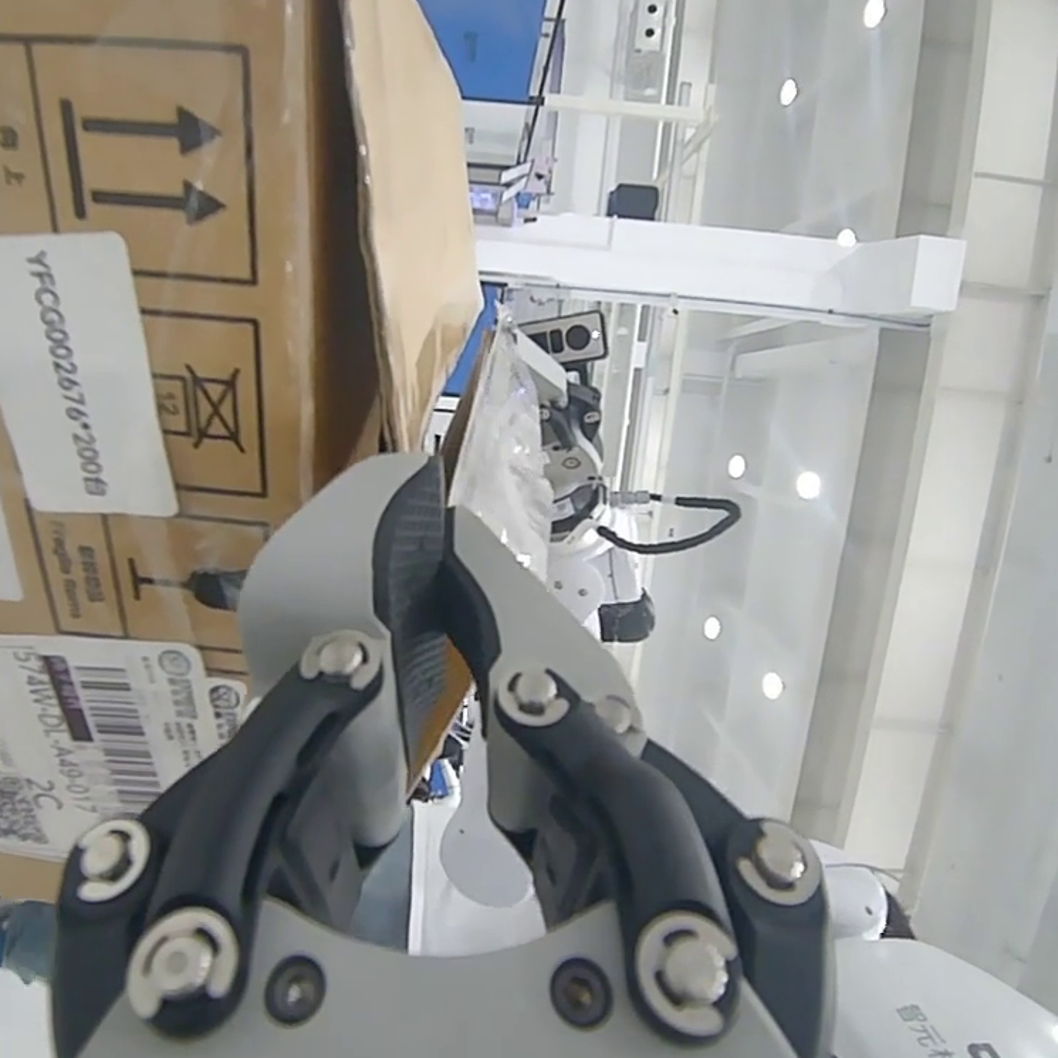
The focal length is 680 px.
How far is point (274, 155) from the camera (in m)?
0.097
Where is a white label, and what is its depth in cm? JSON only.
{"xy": [53, 307], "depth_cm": 10.9}
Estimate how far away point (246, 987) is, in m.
0.059
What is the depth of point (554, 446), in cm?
41.7
